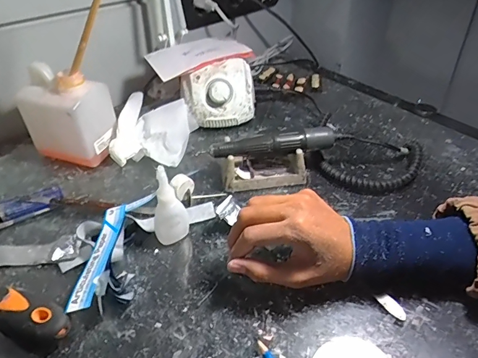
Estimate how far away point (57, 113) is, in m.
0.46
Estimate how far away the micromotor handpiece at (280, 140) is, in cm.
45.5
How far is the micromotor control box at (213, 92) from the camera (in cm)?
56.8
